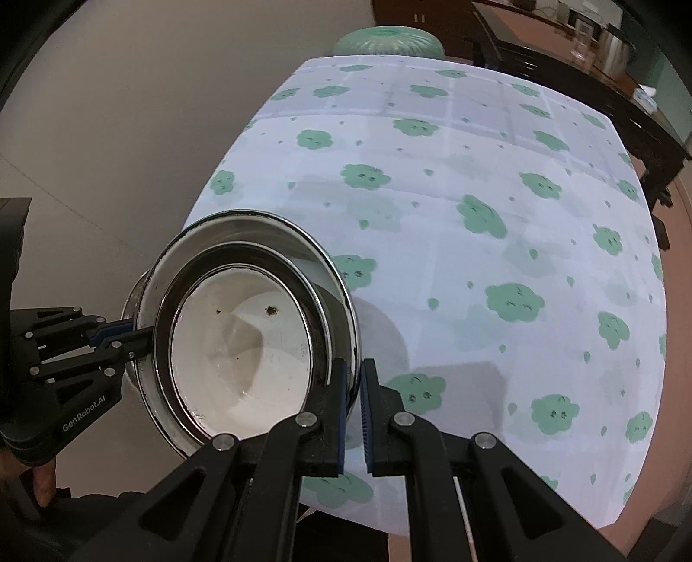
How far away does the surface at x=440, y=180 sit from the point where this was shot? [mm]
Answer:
~297mm.
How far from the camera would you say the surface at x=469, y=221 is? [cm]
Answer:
~27.5cm.
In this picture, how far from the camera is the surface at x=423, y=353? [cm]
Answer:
~24.9cm.
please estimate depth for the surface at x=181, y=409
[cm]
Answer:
~14.1cm.
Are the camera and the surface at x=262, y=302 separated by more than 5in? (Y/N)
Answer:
Y.
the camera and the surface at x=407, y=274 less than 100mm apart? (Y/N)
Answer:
N.
